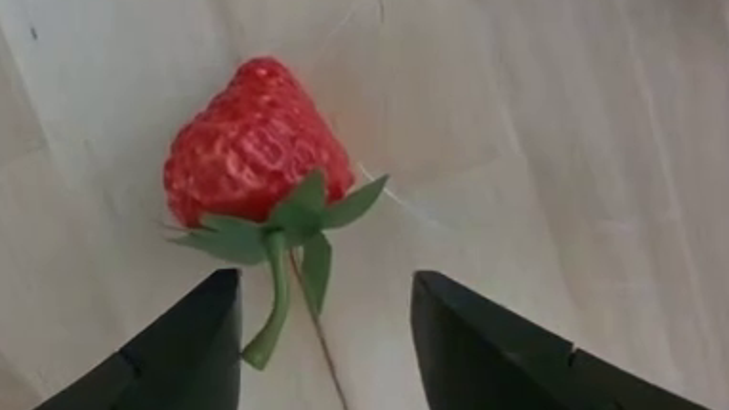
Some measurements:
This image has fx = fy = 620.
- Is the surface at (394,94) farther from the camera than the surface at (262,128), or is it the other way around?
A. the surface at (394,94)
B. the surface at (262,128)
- A
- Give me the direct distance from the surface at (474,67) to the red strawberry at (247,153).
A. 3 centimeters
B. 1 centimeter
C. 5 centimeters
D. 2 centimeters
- C
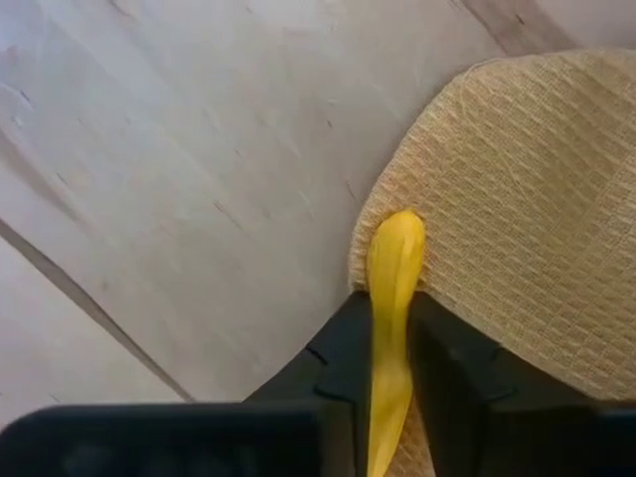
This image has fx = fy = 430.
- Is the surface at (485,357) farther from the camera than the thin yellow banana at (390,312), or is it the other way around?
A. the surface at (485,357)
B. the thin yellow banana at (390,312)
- B
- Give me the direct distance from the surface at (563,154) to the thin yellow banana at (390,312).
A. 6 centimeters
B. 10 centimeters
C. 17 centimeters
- A
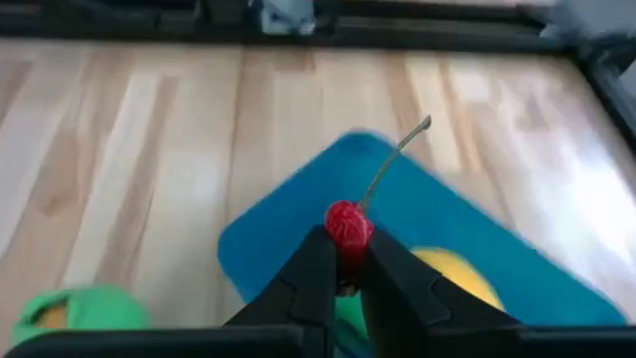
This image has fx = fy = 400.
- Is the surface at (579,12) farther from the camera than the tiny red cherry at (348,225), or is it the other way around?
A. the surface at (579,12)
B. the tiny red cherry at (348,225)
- A
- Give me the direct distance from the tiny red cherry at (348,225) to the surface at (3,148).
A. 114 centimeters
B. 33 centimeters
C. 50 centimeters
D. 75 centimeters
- B
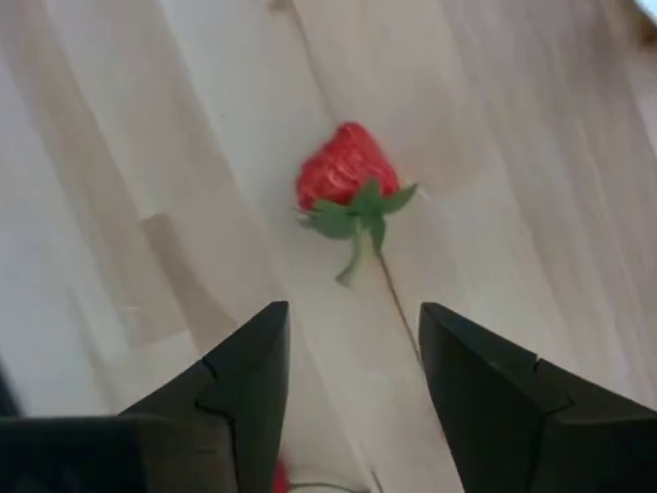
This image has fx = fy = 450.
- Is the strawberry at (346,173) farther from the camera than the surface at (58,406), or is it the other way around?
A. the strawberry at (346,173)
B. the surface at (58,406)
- B
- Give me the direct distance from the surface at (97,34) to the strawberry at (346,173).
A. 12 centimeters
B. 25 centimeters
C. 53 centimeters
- A
